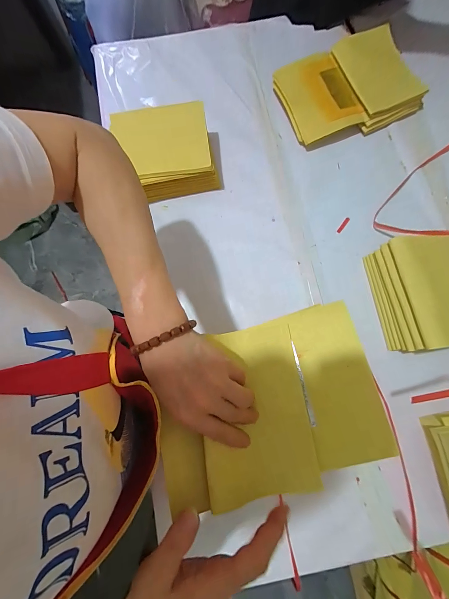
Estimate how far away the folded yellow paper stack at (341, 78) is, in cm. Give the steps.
Opposite edges: (299, 143), (424, 83)
Real span ≈ 25.6 cm
Span in the image = sqrt((424 - 299)^2 + (143 - 83)^2) = 139 px
Focal length ≈ 280 px
Distance from the camera = focal length * real span / span in the image = 280 * 25.6 / 139 = 51.6 cm
